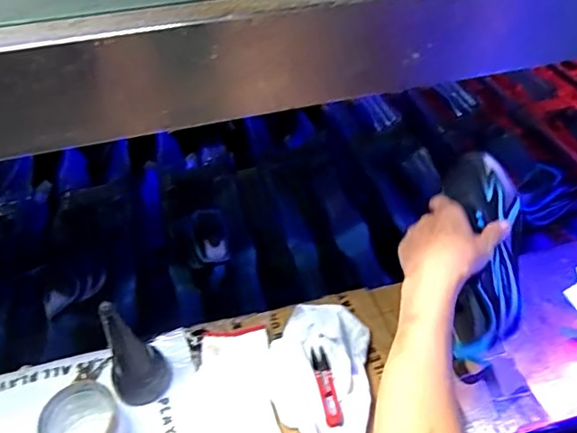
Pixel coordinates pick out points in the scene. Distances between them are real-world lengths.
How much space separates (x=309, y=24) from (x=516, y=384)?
485 millimetres

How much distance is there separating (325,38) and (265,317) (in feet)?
1.297

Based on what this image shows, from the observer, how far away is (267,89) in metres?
0.472

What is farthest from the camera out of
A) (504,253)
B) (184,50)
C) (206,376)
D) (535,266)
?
(535,266)

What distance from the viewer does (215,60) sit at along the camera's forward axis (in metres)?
0.441

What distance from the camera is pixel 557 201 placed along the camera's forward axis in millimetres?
845

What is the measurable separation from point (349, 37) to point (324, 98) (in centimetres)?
6.0

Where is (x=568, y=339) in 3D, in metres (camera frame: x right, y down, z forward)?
(0.362, 0.159, 0.678)

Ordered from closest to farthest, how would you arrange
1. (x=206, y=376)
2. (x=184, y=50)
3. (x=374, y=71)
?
(x=184, y=50), (x=374, y=71), (x=206, y=376)

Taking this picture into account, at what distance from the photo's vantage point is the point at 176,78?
17.45 inches

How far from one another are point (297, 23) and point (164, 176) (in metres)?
0.631

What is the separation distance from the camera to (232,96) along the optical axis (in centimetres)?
46.5

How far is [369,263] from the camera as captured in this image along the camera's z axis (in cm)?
84.6

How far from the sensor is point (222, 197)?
38.14 inches

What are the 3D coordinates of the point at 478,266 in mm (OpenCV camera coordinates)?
(191, 50, 528)

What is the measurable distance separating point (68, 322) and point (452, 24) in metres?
0.645

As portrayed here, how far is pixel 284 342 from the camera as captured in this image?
0.679m

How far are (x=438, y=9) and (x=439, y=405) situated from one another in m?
0.338

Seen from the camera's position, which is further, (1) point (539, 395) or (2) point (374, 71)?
(1) point (539, 395)

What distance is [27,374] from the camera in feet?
2.143

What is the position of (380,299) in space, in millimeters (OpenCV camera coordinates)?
(128, 115, 723)

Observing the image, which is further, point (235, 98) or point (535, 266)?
point (535, 266)

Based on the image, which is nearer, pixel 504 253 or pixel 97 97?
pixel 97 97
